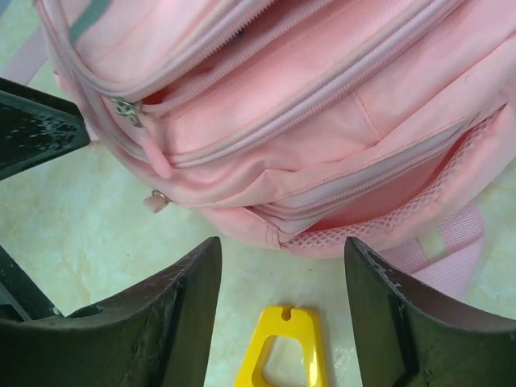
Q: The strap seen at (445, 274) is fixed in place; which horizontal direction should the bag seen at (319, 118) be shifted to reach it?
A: Right.
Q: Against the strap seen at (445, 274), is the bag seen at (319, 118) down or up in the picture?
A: Up.
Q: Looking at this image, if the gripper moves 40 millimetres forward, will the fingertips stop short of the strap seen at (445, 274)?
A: No.
